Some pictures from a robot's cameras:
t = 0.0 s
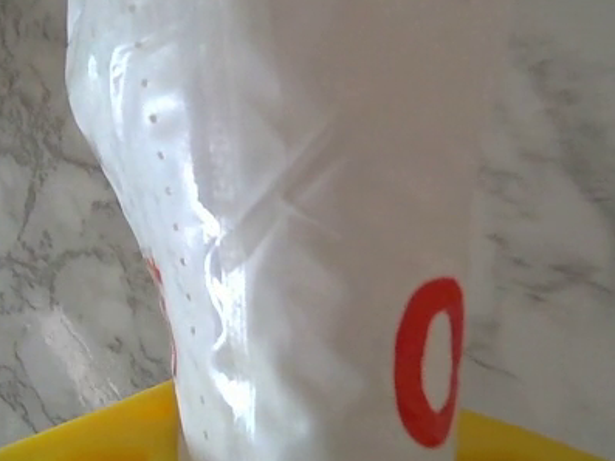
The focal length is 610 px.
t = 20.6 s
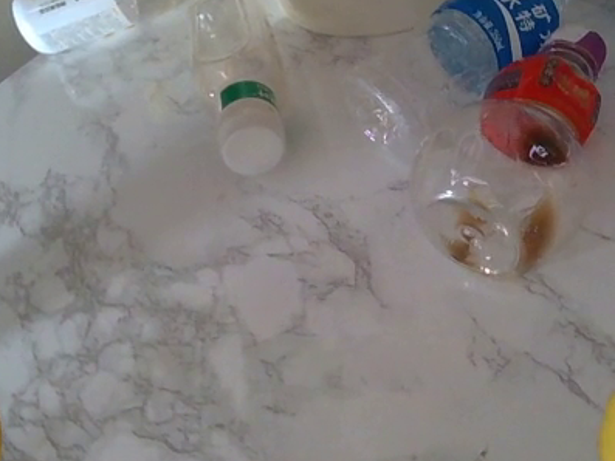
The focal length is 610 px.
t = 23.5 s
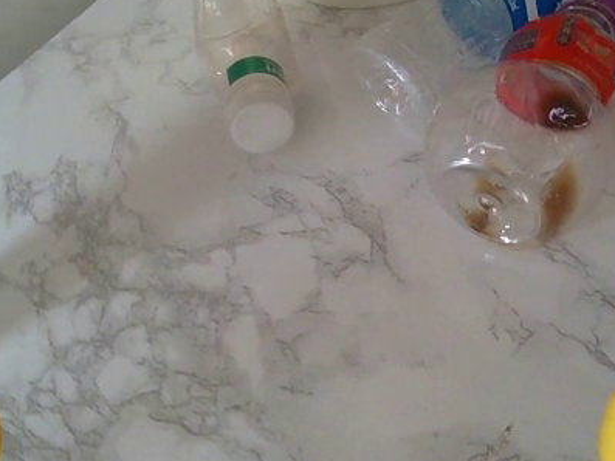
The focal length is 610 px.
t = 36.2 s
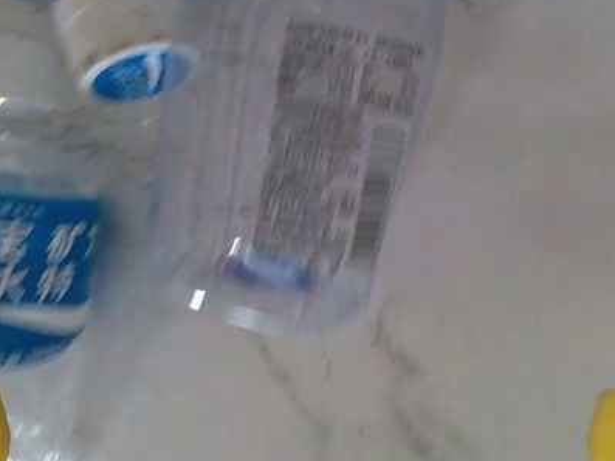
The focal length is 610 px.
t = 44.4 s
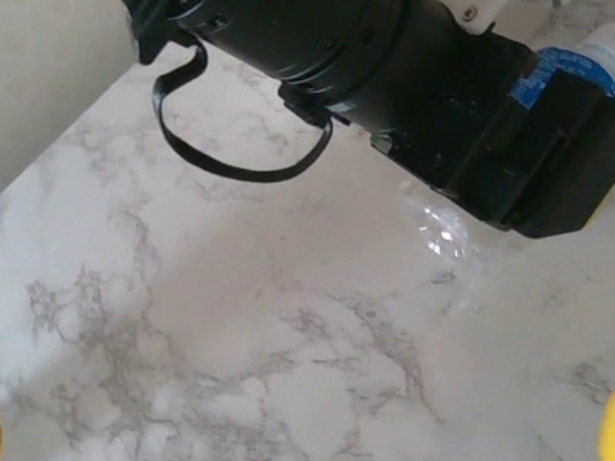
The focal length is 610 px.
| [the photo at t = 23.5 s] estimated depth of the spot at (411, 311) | 11.1 inches |
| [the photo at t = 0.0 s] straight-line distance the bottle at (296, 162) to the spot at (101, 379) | 5.2 inches |
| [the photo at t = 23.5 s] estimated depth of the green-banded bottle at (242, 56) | 15.0 inches |
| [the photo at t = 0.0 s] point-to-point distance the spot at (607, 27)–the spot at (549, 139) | 1.4 inches |
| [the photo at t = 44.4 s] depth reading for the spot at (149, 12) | 6.4 inches |
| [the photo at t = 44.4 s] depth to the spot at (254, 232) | 16.6 inches |
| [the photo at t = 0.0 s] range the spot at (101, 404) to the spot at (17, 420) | 1.0 inches |
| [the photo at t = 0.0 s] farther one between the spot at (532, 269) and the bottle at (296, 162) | the spot at (532, 269) |
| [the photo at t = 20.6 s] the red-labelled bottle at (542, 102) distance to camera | 11.1 inches |
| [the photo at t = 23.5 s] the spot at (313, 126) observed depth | 15.0 inches |
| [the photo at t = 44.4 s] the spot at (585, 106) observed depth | 8.6 inches |
